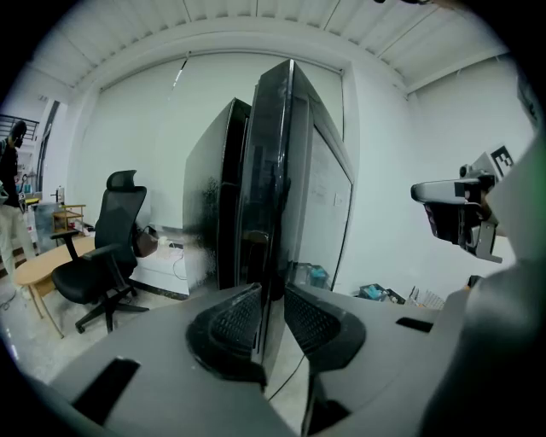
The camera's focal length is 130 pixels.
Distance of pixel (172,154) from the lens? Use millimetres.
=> about 901 mm
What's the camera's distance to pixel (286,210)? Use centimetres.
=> about 9.7 cm
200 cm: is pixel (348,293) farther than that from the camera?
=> no
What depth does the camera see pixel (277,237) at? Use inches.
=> about 3.8 in
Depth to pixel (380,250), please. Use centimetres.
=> about 102.2 cm
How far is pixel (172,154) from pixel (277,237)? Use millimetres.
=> about 1334 mm
